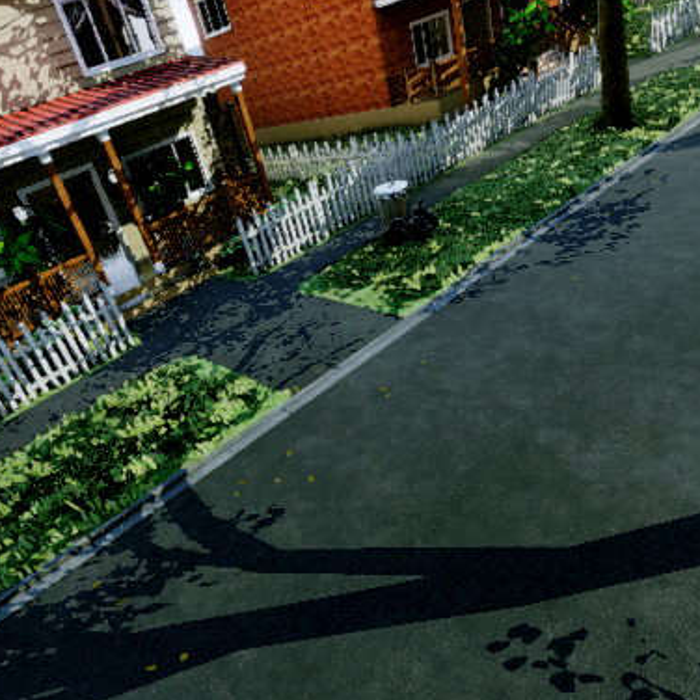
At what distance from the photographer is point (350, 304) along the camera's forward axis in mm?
9900

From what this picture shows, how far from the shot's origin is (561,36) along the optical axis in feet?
78.4

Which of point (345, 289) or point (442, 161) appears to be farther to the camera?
point (442, 161)

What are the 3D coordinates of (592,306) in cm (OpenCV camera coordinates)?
(306, -49, 804)

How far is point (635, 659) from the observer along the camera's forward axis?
3.77 meters

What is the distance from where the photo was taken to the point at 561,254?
32.0ft

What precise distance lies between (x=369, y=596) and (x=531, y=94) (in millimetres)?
16099

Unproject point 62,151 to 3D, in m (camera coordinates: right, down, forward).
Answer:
(-6.04, -4.05, 12.56)

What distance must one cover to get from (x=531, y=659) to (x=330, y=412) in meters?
3.91

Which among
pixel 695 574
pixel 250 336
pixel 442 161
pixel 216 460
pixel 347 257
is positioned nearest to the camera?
pixel 695 574

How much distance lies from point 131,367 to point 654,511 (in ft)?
25.7

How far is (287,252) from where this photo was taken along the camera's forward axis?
12865 millimetres

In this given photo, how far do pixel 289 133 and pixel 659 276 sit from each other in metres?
20.0

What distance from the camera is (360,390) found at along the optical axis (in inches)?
298

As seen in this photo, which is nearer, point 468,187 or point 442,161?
point 468,187

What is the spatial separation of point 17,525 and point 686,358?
25.2ft

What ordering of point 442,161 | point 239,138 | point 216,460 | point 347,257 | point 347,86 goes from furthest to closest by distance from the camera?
point 347,86 → point 239,138 → point 442,161 → point 347,257 → point 216,460

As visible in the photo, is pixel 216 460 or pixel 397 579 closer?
pixel 397 579

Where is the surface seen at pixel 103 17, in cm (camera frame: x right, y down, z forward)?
(-628, -822, 1568)

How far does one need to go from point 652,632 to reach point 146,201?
12.1m

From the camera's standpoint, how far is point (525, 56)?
69.8 ft

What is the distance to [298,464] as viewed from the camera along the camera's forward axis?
254 inches

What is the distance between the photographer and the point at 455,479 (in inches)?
223
